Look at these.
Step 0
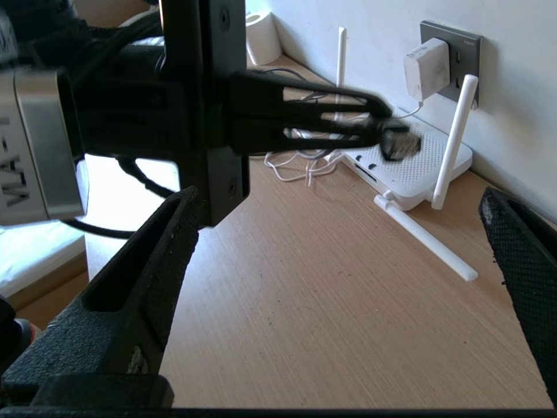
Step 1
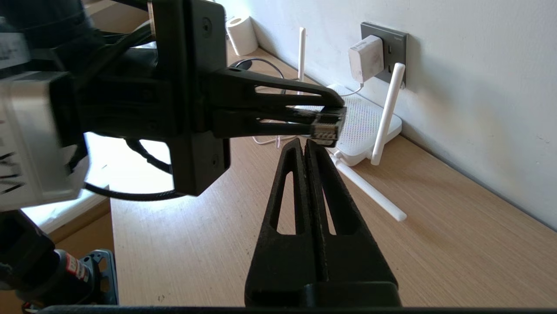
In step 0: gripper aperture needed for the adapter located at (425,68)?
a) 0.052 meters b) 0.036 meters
a)
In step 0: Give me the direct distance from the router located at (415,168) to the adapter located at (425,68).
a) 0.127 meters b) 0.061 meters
a)
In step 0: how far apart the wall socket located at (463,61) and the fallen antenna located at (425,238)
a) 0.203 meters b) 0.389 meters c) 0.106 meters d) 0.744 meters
a)
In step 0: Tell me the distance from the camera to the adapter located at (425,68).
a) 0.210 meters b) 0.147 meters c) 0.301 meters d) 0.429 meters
d)
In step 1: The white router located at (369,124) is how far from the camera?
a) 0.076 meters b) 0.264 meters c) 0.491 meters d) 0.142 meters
c)
